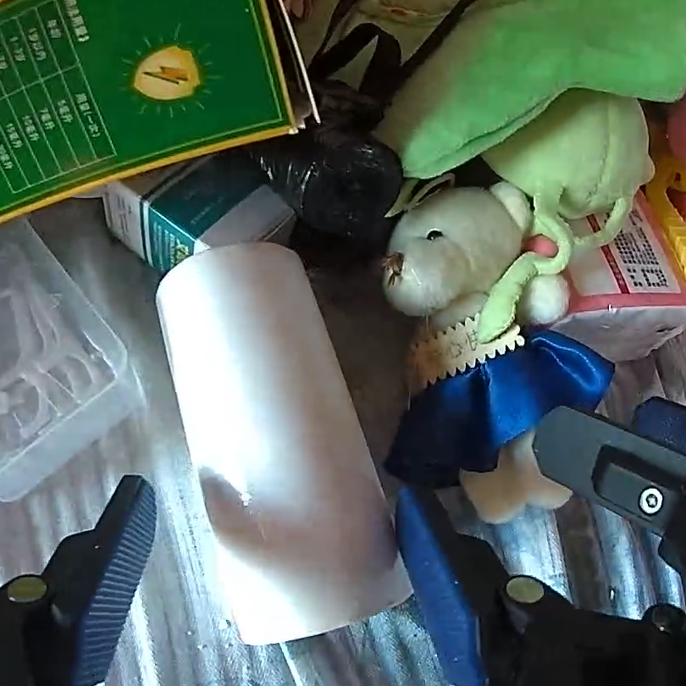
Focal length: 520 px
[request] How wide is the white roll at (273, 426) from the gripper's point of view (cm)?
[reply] 4.0
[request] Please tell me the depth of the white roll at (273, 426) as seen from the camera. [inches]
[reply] 4.5
